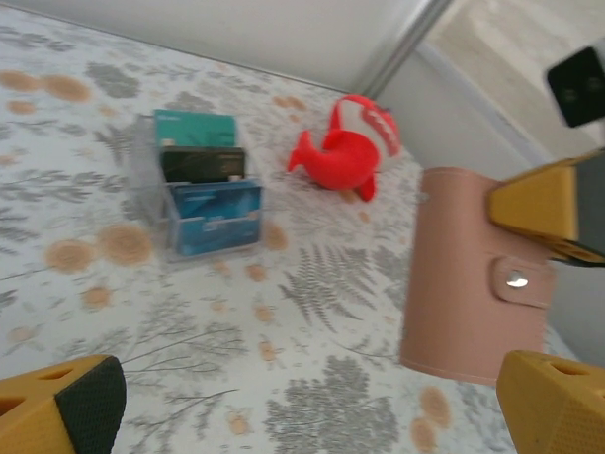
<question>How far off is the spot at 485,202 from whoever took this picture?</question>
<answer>20.2 cm.</answer>
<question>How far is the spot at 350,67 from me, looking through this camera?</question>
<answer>85.7 cm, roughly.</answer>
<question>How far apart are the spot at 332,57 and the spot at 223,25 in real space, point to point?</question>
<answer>Roughly 26.3 cm in a straight line.</answer>
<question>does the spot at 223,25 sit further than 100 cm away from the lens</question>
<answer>Nope</answer>
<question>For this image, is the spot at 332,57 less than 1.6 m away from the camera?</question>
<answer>Yep</answer>
